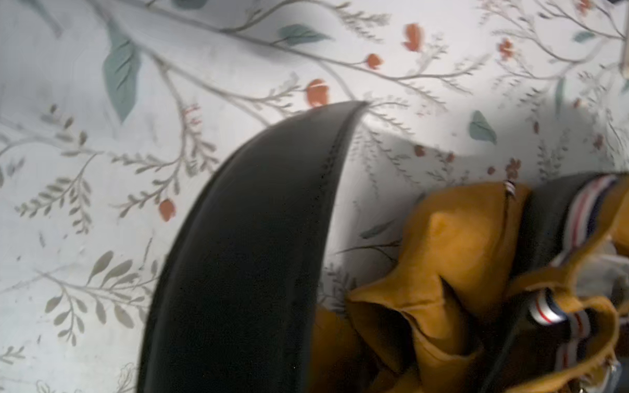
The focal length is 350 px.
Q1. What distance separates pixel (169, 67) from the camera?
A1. About 18 centimetres from the camera.

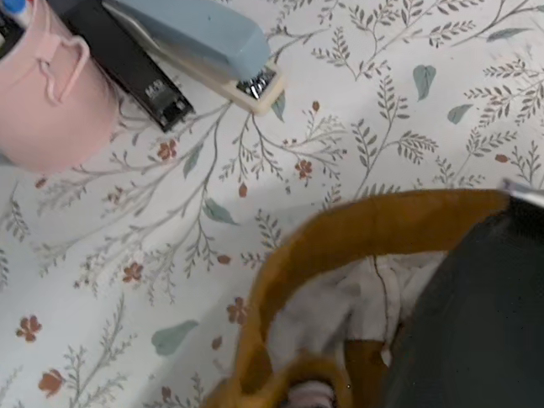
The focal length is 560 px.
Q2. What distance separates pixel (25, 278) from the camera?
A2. About 45 centimetres from the camera.

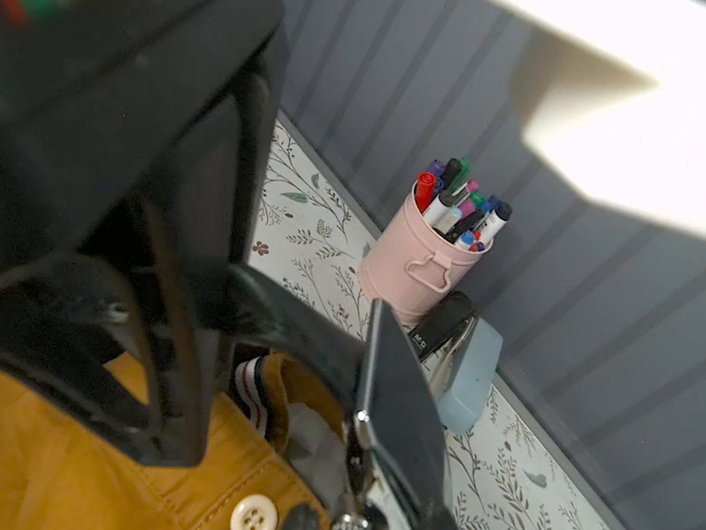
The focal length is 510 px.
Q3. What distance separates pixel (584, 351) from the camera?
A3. About 52 centimetres from the camera.

